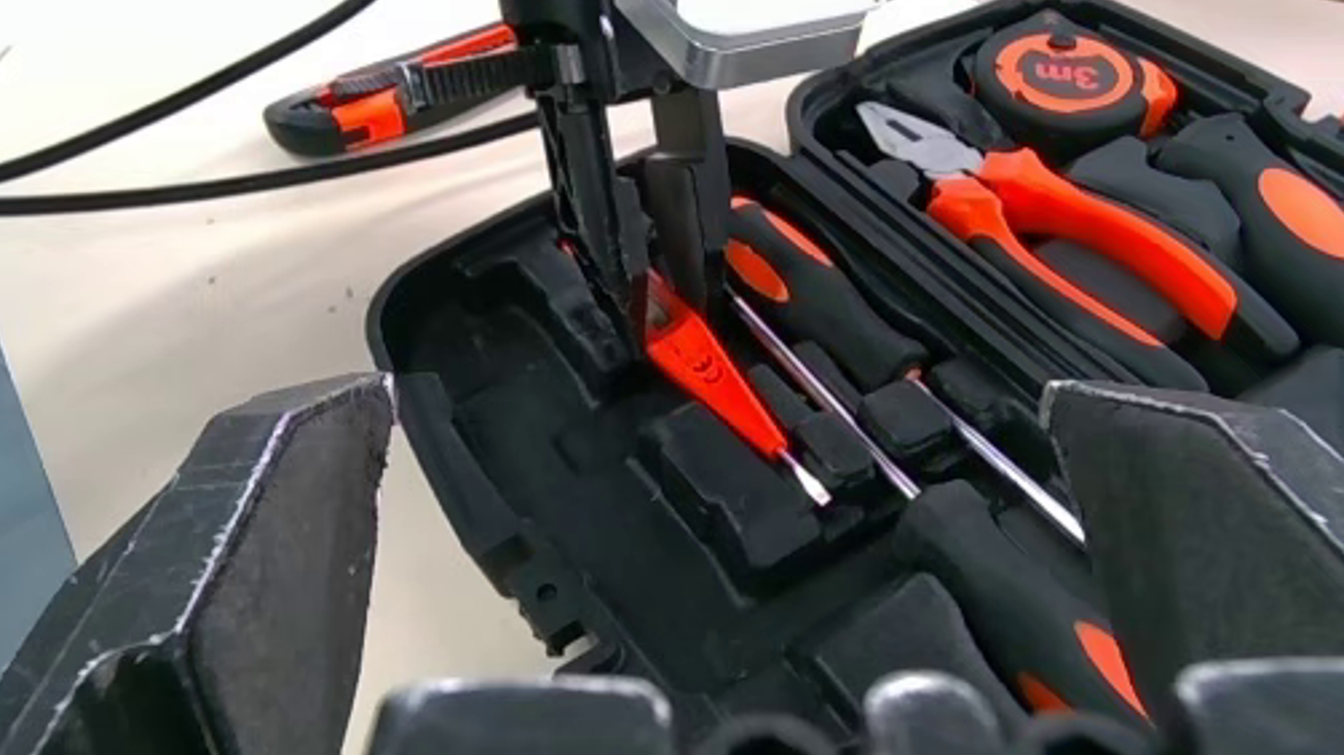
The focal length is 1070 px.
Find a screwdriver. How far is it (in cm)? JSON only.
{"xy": [1048, 643], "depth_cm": 22.4}
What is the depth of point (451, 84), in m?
0.400
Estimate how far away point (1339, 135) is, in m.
0.320
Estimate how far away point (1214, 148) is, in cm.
31.6
